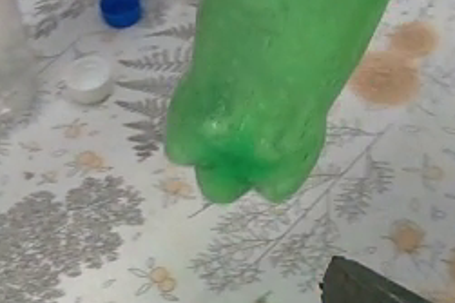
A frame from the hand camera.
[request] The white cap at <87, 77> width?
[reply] ~30 millimeters.
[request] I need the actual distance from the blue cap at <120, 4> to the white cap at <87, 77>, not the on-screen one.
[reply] ~74 millimeters.
